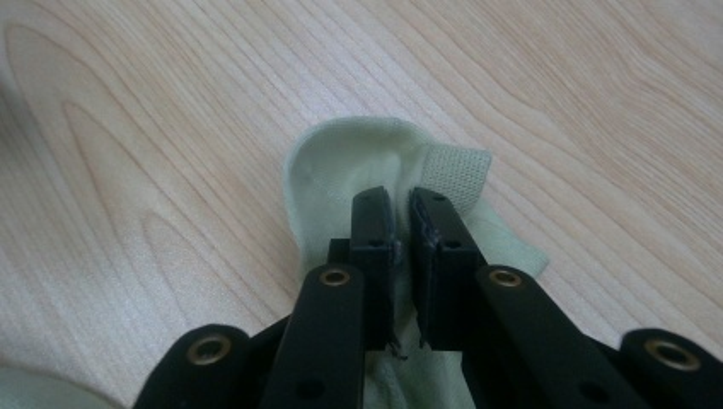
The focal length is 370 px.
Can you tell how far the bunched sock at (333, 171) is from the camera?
That's 107 mm.

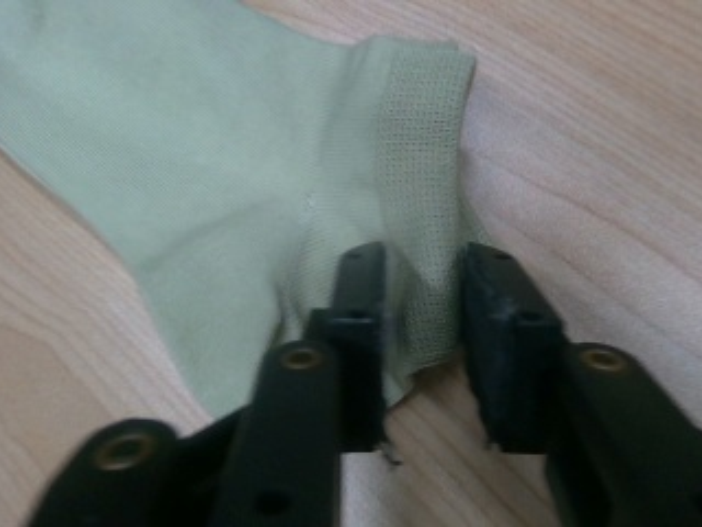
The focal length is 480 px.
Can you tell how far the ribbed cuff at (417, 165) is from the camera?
That's 86 mm.

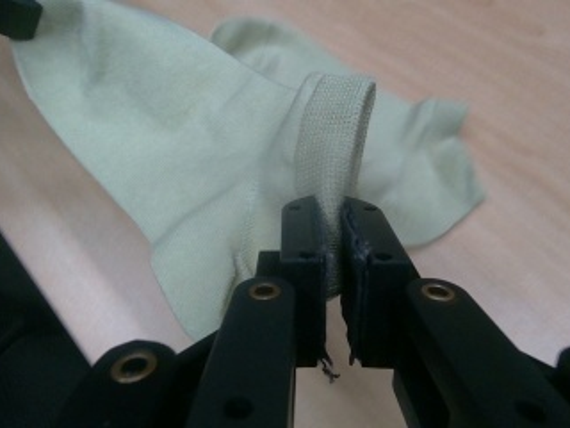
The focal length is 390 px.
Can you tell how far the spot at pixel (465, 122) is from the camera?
That's 240 mm.

